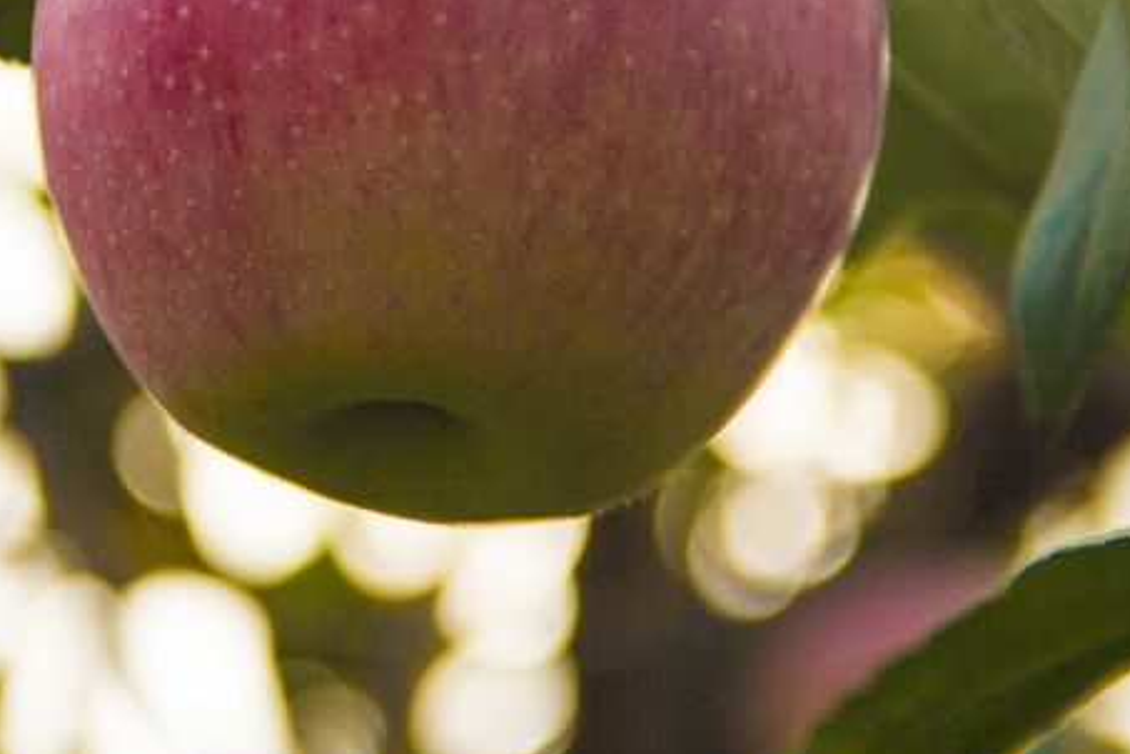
<question>Find the distance between the apple located at (455, 93) and the camera. In millimetres, please.</question>
<answer>227 millimetres.</answer>
<question>depth of pixel (347, 473)
In millimetres, please.</question>
<answer>257 millimetres.</answer>
<question>How far is it from pixel (365, 81) over to the apple located at (455, 93) in millimetres?</question>
<answer>8 millimetres.</answer>
<question>Can you tell how far pixel (402, 228) is from the camera in millimetres?</question>
<answer>227 millimetres.</answer>
<question>What's the distance from my viewpoint to pixel (365, 81) in millimetres?</question>
<answer>228 millimetres.</answer>
<question>How far is pixel (402, 228) to pixel (223, 340) in millimetres?</question>
<answer>23 millimetres.</answer>
